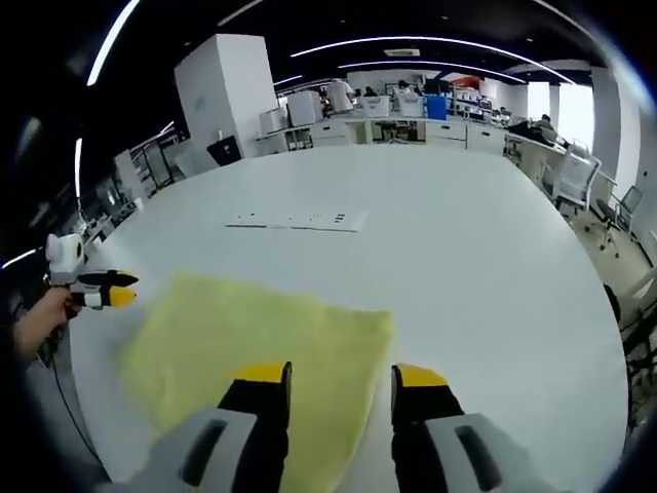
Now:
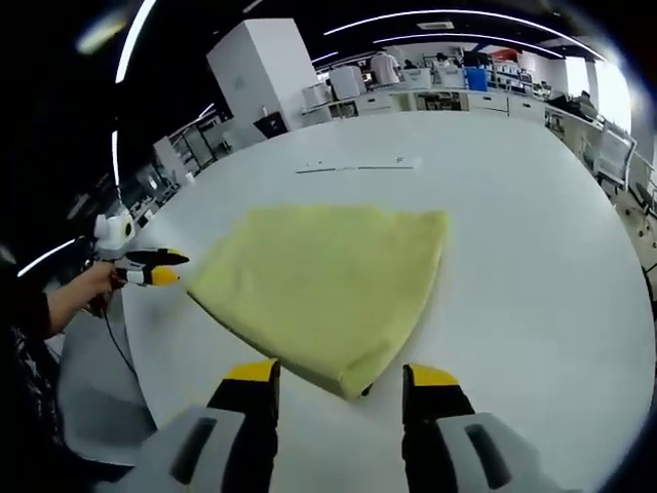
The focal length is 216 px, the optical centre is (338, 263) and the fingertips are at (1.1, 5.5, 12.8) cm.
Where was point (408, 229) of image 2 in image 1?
[343, 334]
